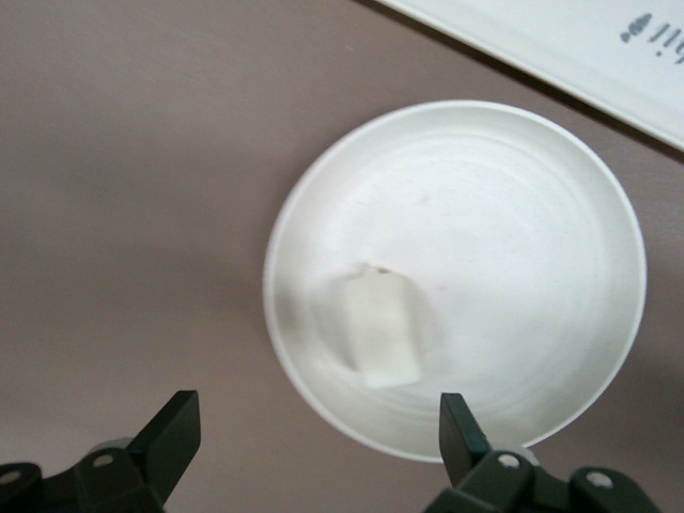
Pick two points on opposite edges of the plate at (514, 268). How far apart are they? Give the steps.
Real size ≈ 20.6 cm
Opposite edges: (263, 281), (646, 281)
Apparent size = 646 − 263 = 383 px
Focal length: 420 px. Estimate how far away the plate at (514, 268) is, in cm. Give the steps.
Distance = focal length × real size / apparent size = 420 × 20.6 / 383 = 22.6 cm
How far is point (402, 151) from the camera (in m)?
0.221
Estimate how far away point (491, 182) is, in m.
0.227
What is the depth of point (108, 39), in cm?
23.1
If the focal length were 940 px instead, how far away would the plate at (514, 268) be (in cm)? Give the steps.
Distance = focal length × real size / apparent size = 940 × 20.6 / 383 = 50.6 cm
